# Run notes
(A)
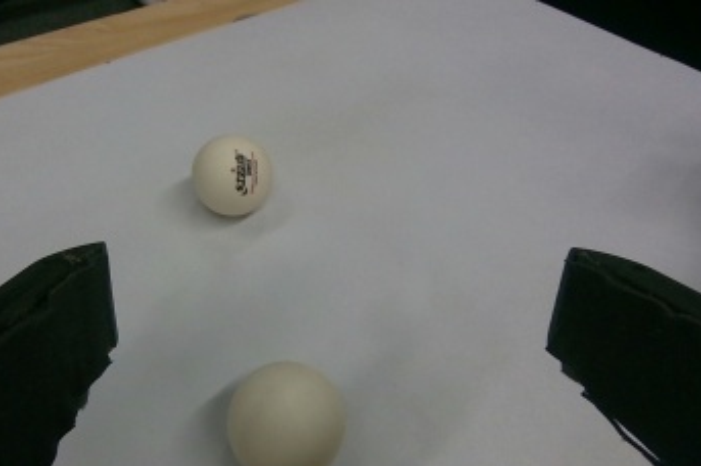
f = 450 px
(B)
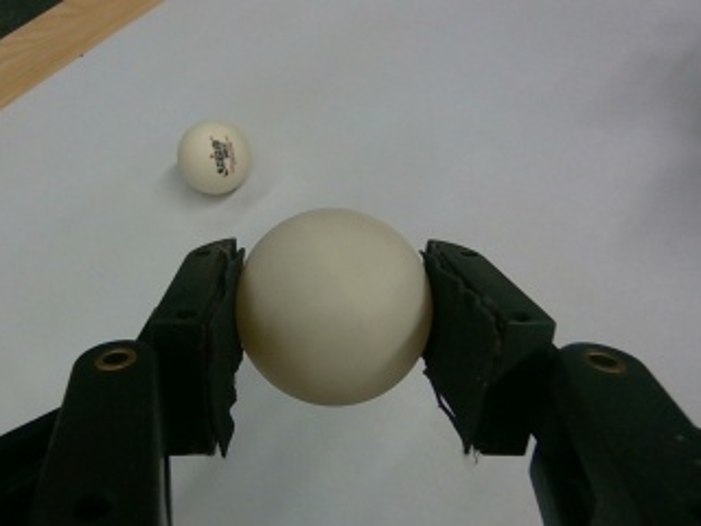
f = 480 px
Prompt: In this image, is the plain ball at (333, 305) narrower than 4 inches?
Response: yes

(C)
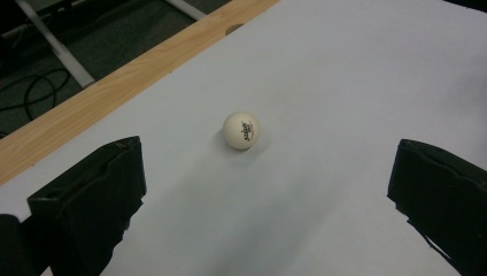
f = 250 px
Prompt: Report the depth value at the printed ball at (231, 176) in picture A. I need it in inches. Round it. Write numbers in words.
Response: eight inches

